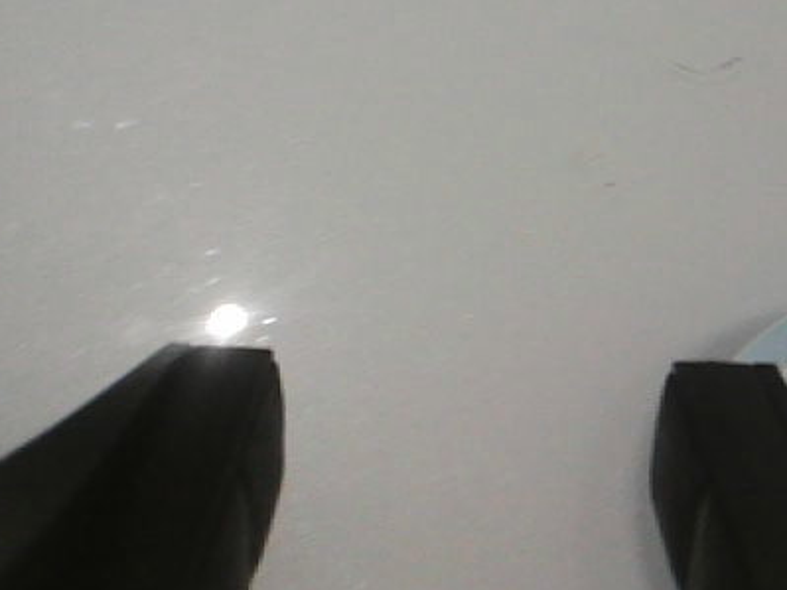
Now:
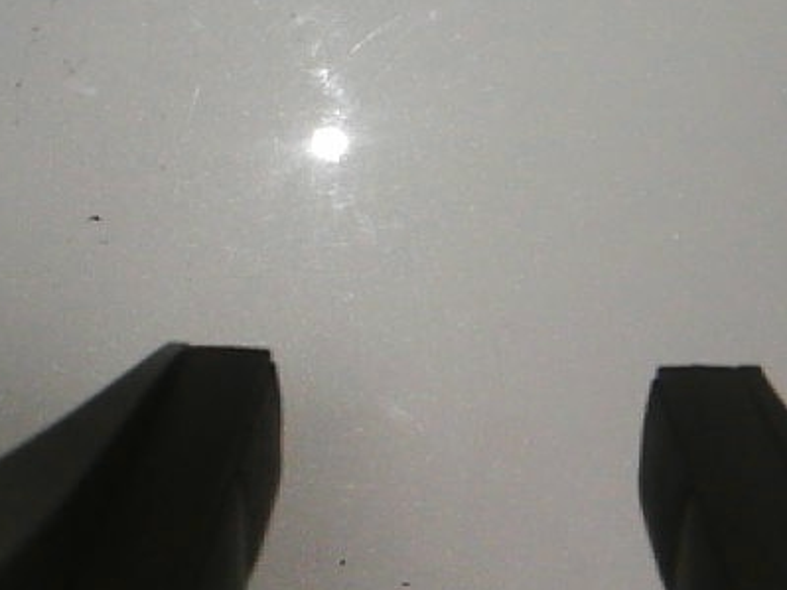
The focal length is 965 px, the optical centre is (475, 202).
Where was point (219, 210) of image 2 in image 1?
out of view
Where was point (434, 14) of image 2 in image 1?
hidden
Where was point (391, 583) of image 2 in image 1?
out of view
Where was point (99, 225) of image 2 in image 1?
out of view
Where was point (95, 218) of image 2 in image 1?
out of view
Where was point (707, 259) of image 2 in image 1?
out of view
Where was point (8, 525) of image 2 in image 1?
on the gripper
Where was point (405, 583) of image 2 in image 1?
out of view
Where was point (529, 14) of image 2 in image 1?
hidden
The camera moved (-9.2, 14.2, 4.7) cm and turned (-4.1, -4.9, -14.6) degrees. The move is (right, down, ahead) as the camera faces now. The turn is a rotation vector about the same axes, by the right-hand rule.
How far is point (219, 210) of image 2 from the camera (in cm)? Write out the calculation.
Same point in image 1: out of view, so can't triangulate
Depth ≈ 27.8 cm
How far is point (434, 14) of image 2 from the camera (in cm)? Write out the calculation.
Same point in image 1: hidden, so can't triangulate
Depth ≈ 31.3 cm
